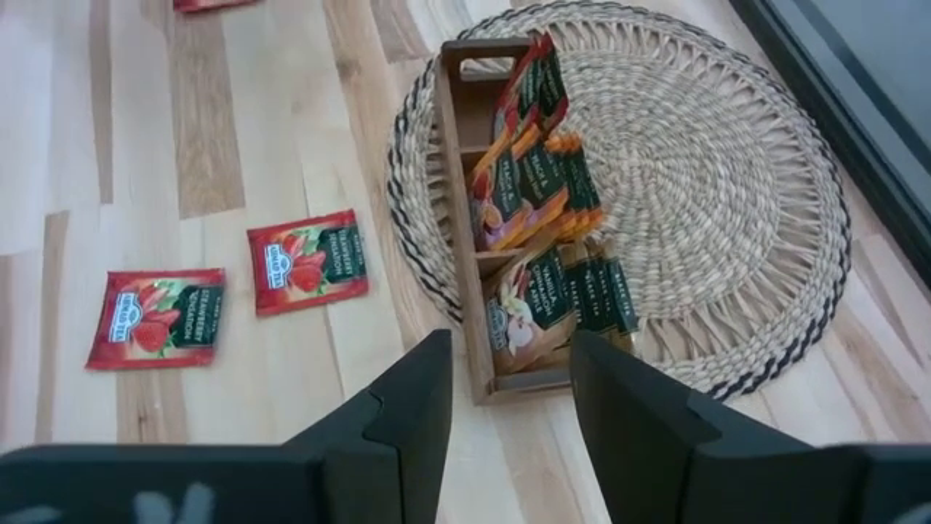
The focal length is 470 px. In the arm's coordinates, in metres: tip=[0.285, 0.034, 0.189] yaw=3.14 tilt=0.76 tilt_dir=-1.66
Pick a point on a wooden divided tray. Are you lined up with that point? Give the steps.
Wooden divided tray: at (467, 89)
Where the gripper would land, going straight down: (456, 420)
Gap right in the image ≈ 0.004 m
Gap up in the image ≈ 0.241 m
Image right, in the arm's axes = (cos(yaw), sin(yaw)) = (cos(3.14), sin(3.14)) = (-1.000, 0.002)
Image up, in the arm's axes = (-sin(yaw), cos(yaw)) = (-0.002, -1.000)
Move = gap right × image right + gap up × image up = 0.004 × (-1.000, 0.002) + 0.241 × (-0.002, -1.000) = (-0.004, -0.241) m
New position = tip + move = (0.285, 0.034) + (-0.004, -0.241) = (0.281, -0.207) m
Distance to move = √((-0.004)² + (-0.241)²) = 0.241 m
Lined up (within 0.02 m)? 0.241 ≥ 0.02, so no
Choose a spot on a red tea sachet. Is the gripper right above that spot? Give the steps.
Red tea sachet: at (160, 318)
Where the gripper would land, going straight down: (456, 420)
Gap right in the image ≈ -0.194 m
Gap up in the image ≈ 0.062 m
Image right, in the arm's axes = (cos(yaw), sin(yaw)) = (cos(3.14), sin(3.14)) = (-1.000, 0.002)
Image up, in the arm's axes = (-sin(yaw), cos(yaw)) = (-0.002, -1.000)
Move = gap right × image right + gap up × image up = -0.194 × (-1.000, 0.002) + 0.062 × (-0.002, -1.000) = (0.194, -0.062) m
New position = tip + move = (0.285, 0.034) + (0.194, -0.062) = (0.479, -0.028) m
Distance to move = √(0.194² + (-0.062)²) = 0.204 m
Lined up (within 0.02 m)? 0.204 ≥ 0.02, so no
